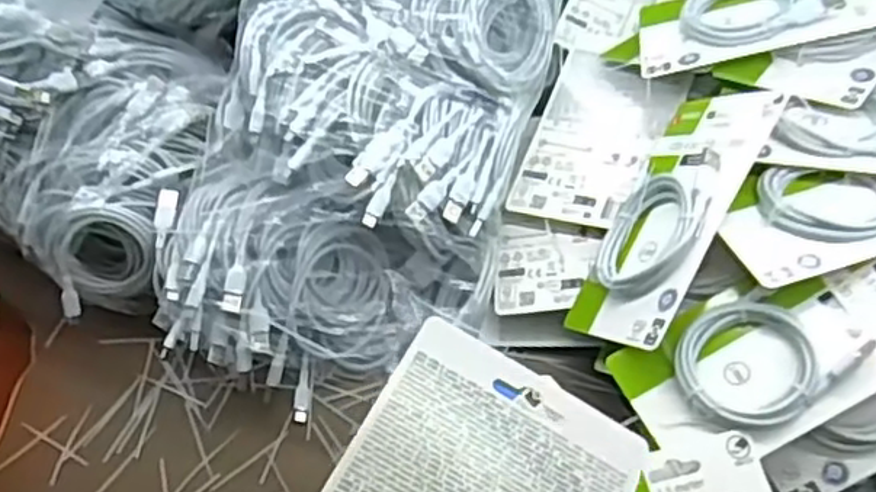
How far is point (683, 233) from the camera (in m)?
0.549
